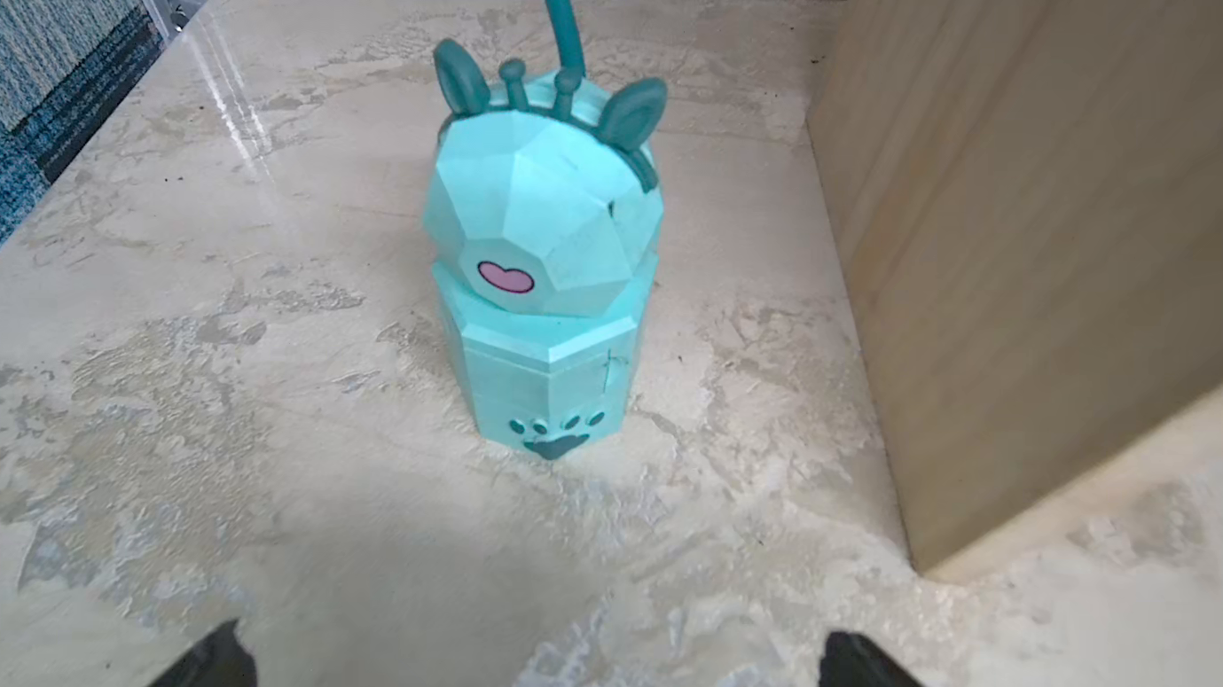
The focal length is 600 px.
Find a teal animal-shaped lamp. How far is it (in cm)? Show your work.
Position in the image: (542, 219)
Opposite edges: (443, 126), (648, 138)
Apparent span = √((648 - 443)² + (138 - 126)²) = 205 px
Real span ≈ 4.6 cm
Distance = focal length · real span / apparent span = 600 · 4.6 / 205 = 13.5 cm
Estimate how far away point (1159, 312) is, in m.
0.095
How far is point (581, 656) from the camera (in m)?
0.151
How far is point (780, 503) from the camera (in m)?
0.172
